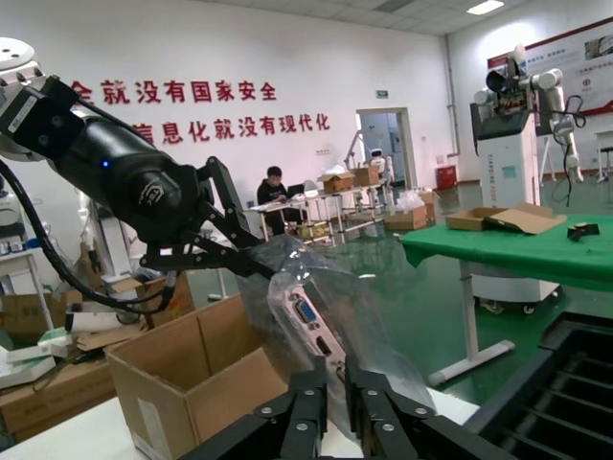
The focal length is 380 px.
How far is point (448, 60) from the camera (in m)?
7.354
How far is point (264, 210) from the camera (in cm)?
442.6
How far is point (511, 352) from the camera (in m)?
1.838
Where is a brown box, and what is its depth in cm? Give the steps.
Location: (335, 182)
Endpoints: (323, 184), (353, 180)
Apparent size = √((353 − 323)² + (184 − 180)²) = 30 px
Physical size ≈ 38.8 cm
Distance from the camera = focal length × physical size / apparent size = 380 × 38.8 / 30 = 491.5 cm
